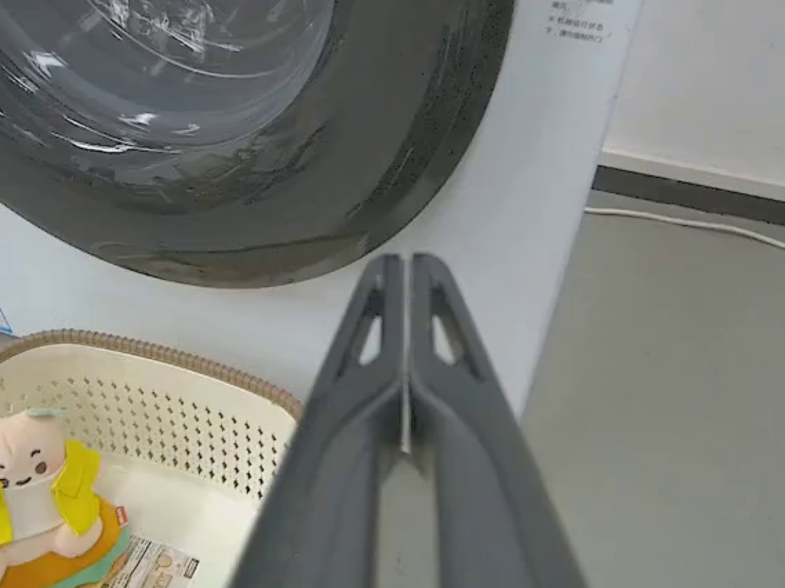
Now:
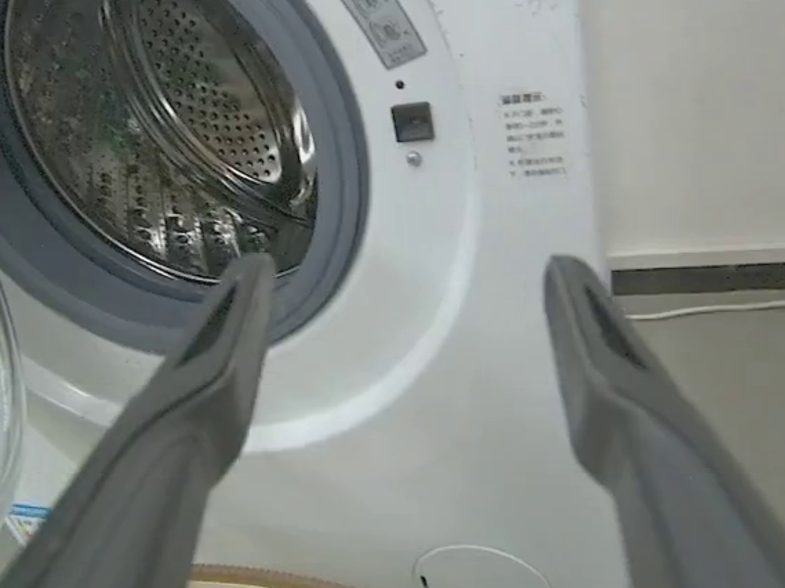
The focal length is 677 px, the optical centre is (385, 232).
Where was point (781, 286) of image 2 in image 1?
[711, 210]
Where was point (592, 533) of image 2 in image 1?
[505, 384]
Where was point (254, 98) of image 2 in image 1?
out of view
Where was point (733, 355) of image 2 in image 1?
[651, 261]
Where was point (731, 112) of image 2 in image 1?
[726, 32]
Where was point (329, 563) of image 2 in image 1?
[251, 365]
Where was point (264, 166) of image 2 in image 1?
out of view
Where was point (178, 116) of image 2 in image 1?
out of view
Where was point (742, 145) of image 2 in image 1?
[724, 68]
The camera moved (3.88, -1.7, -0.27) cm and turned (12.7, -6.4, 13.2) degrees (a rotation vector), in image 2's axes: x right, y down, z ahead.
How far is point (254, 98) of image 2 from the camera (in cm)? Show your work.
In image 1: out of view, so can't triangulate
Estimated depth ≈ 77.6 cm
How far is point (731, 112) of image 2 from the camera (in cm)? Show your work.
In image 1: (726, 32)
Lens distortion: small
Without the rotation = (726, 32) rotated by (-12.7, 6.4, -13.2) degrees = (765, 99)
Parallax in x = 765 - 731 = 34 px
Pixels from centre = 765 - 385 = 380 px
Depth = (focal length · move right - pixels from centre · move ahead) / parallax = (677 · 3.88 - 380 · (-0.27)) / 34 = (2626.76 - (-102.6)) / 34 = 2729.36 / 34 = 80.3 cm
